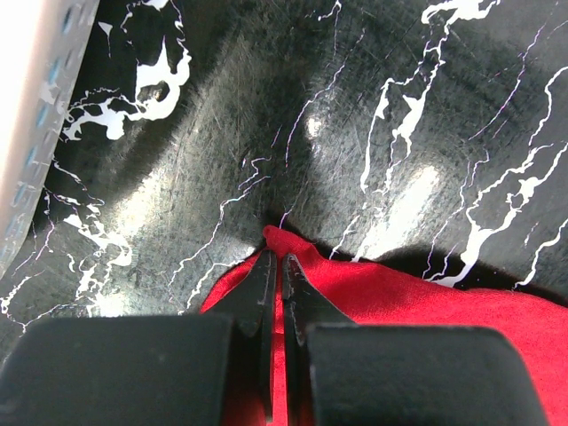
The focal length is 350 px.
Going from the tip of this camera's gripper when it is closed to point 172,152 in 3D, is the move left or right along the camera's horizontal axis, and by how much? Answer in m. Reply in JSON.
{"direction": "left", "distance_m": 0.040}

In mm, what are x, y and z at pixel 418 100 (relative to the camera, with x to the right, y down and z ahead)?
(49, -43, 127)

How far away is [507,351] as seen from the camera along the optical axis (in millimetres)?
32

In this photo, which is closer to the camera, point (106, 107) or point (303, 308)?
point (303, 308)

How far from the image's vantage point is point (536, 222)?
0.515ft

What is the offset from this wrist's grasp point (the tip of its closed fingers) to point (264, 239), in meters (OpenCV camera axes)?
(-0.007, -0.009, 0.001)

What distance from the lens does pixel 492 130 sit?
0.134 metres

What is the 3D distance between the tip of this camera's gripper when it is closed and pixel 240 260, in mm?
19

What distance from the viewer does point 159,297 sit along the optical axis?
0.530 feet

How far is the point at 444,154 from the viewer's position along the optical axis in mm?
138

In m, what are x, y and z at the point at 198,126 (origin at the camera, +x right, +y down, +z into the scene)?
(-0.032, -0.033, 0.126)

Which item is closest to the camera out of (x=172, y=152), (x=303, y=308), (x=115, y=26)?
(x=303, y=308)

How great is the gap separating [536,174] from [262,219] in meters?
0.118

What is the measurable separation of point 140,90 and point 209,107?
24 millimetres

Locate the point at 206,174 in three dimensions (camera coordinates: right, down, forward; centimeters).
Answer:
(-3.1, -1.6, 13.5)

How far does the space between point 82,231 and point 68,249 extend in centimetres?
1.2

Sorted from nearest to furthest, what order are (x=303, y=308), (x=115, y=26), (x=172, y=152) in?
(x=303, y=308) < (x=115, y=26) < (x=172, y=152)

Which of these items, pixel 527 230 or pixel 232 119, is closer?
pixel 232 119

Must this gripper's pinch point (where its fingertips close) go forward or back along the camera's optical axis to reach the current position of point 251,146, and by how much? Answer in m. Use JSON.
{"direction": "back", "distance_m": 0.019}

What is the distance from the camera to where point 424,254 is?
161mm

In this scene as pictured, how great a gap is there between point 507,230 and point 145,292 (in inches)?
6.66

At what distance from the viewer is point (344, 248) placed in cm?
15.6

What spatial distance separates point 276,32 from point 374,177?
6.5cm

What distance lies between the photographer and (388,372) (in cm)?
3.6

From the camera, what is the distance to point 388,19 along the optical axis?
0.114m

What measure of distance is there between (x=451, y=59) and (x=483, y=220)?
2.87 inches
